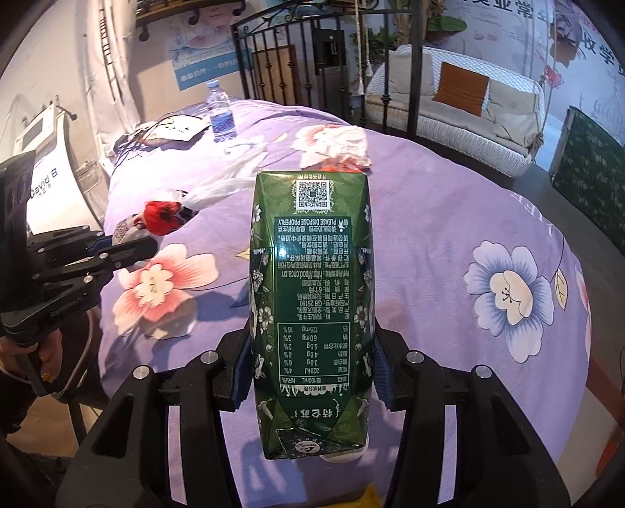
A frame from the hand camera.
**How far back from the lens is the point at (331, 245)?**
The point at (331, 245) sits about 3.2 inches away.

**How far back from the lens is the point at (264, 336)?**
The point at (264, 336) sits about 3.2 inches away.

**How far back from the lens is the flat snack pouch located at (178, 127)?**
The flat snack pouch located at (178, 127) sits about 23.2 inches away.

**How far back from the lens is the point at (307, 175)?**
The point at (307, 175) sits about 3.4 inches away.

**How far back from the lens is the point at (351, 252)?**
The point at (351, 252) sits about 3.3 inches away.

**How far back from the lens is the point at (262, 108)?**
The point at (262, 108) sits about 25.4 inches away.

